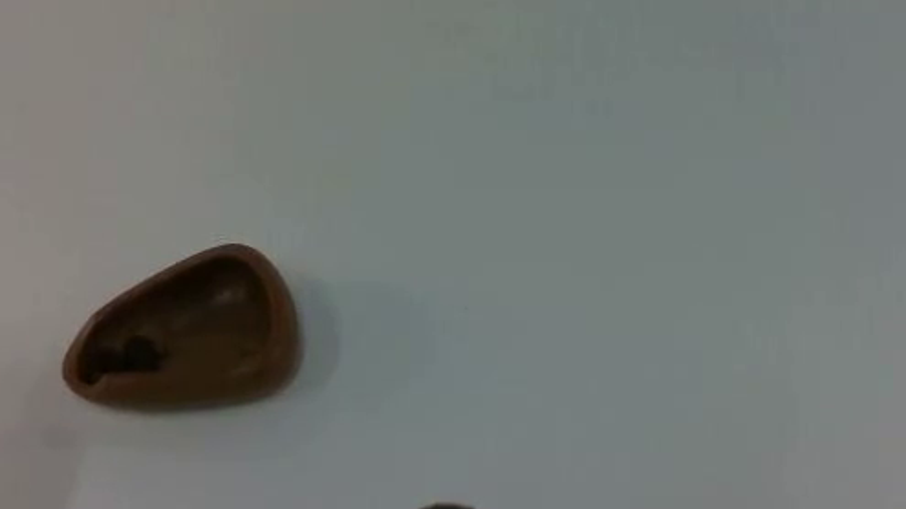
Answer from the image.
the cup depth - 47.8 centimeters
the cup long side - 9.5 centimeters
